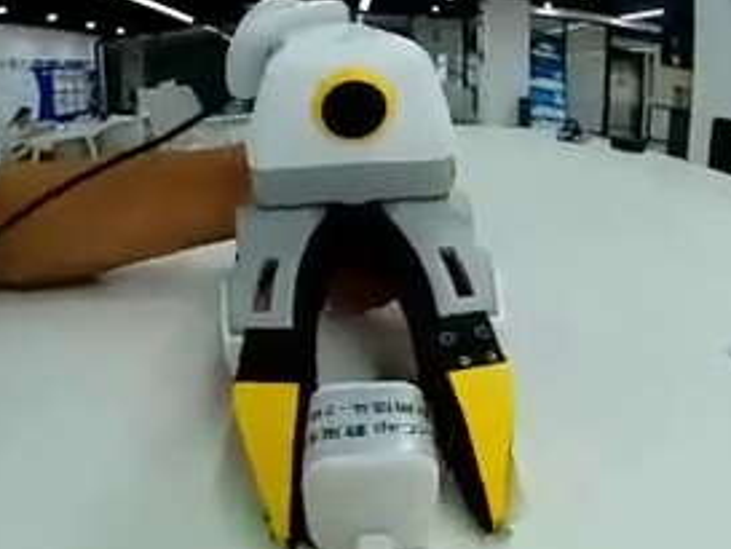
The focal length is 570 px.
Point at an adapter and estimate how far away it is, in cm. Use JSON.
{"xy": [370, 467], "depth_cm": 14.1}
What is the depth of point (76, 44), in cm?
581.5
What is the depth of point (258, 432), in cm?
16.1
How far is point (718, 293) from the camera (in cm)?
34.7
